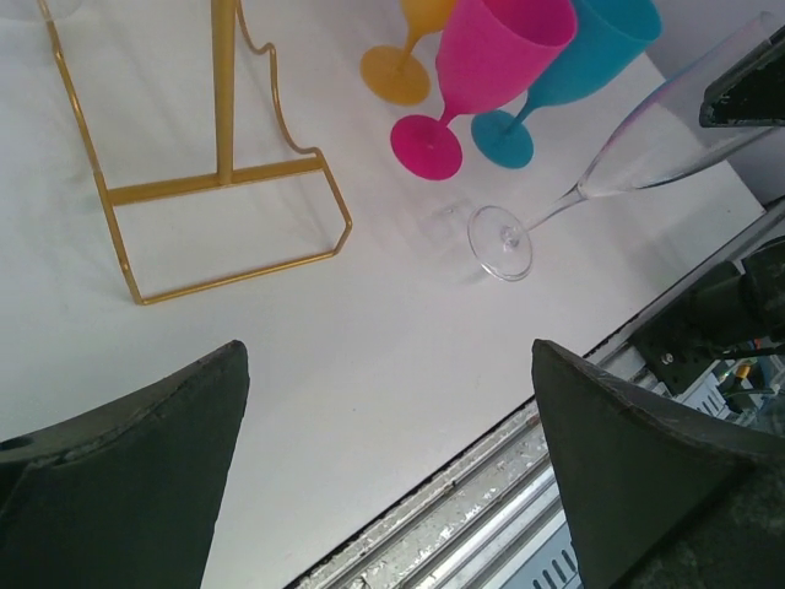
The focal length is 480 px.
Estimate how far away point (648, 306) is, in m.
0.493
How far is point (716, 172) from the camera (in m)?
0.625
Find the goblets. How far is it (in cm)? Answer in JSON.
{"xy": [503, 50], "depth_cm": 31.3}
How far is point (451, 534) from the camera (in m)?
0.341
